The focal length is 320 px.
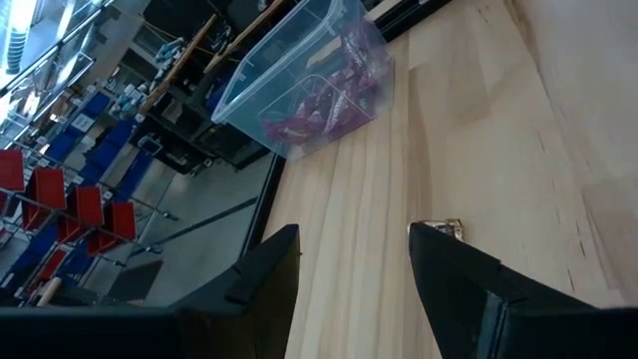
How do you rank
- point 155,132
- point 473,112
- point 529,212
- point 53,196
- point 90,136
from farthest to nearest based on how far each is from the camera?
point 90,136 → point 155,132 → point 53,196 → point 473,112 → point 529,212

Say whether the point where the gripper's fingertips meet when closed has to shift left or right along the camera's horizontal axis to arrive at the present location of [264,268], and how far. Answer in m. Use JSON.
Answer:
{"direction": "left", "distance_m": 0.023}

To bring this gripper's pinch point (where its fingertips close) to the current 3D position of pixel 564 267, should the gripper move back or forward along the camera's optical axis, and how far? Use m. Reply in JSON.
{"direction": "forward", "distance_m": 0.094}

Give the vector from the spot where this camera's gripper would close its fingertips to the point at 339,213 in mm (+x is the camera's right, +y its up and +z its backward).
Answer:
(12, -19, -283)

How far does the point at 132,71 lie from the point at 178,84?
1542 mm

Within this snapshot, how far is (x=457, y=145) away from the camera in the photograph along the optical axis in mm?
322

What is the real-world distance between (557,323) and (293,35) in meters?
0.560

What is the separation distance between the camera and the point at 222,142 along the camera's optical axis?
298.8 centimetres

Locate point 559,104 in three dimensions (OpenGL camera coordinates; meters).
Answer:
(0.199, 0.065, -0.267)

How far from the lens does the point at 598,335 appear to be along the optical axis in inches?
1.58

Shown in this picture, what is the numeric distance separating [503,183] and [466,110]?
107 millimetres

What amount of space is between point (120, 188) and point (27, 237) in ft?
3.703

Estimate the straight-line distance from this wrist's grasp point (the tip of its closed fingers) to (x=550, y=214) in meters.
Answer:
0.191

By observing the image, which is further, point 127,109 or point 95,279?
point 95,279

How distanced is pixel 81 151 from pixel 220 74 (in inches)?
88.08

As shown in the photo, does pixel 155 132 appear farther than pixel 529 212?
Yes

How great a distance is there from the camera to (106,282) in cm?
397.3

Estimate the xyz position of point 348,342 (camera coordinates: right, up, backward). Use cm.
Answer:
(2.4, -14.2, -28.6)

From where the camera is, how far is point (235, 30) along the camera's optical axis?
9.041 ft

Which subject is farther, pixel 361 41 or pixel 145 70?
pixel 145 70

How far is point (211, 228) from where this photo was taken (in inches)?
113.96

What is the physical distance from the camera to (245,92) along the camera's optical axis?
16.67 inches

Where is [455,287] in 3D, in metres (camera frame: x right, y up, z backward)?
(0.031, -0.025, -0.075)

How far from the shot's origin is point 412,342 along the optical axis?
0.245 meters

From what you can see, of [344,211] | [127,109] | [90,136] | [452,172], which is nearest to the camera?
[452,172]

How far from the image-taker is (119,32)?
4.363 meters

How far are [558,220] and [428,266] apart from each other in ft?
0.615
